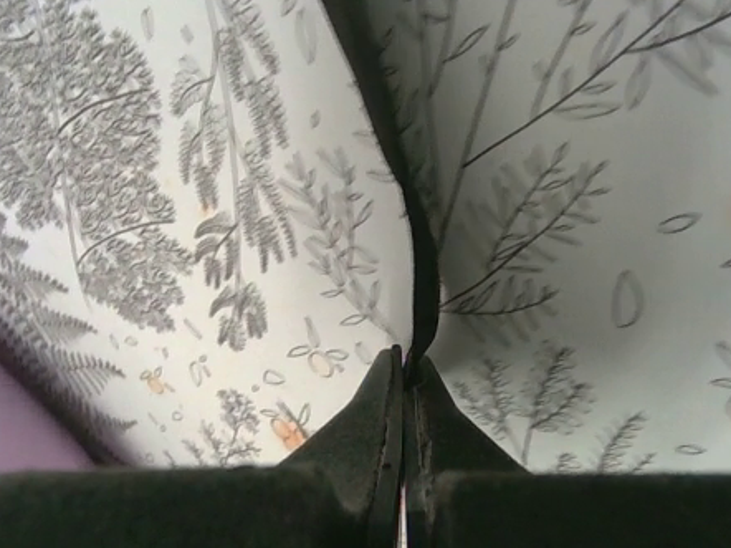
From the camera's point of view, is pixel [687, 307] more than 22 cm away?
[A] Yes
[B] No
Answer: B
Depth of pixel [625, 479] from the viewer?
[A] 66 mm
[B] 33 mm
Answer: B
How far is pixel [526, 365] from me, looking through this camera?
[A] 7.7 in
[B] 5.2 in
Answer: B
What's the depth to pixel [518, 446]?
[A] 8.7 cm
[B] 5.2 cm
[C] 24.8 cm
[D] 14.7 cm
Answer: D
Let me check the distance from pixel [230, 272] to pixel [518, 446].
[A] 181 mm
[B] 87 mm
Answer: B
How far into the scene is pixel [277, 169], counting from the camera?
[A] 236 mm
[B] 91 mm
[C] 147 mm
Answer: C
